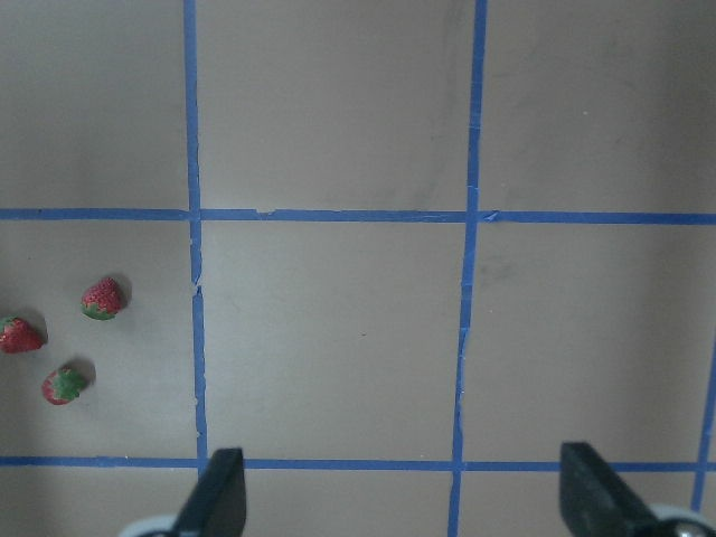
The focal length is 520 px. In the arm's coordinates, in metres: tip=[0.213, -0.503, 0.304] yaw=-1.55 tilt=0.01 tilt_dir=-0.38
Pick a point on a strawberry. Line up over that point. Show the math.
Strawberry: at (18, 338)
Where the gripper would land: (375, 301)
Gap right in the image ~ -0.312 m
Gap up in the image ~ -0.021 m
Image right, in the arm's axes = (cos(yaw), sin(yaw)) = (cos(-1.55), sin(-1.55)) = (0.021, -1.000)
Image up, in the arm's axes = (-sin(yaw), cos(yaw)) = (1.000, 0.021)
Move = gap right * image right + gap up * image up = -0.312 * (0.021, -1.000) + (-0.021) * (1.000, 0.021) = (-0.028, 0.312) m
New position = tip + move = (0.213, -0.503) + (-0.028, 0.312) = (0.185, -0.191) m
Length of the move = sqrt((-0.028)**2 + 0.312**2) = 0.313 m
Already lined up (within 0.02 m)? 0.313 >= 0.02, so no
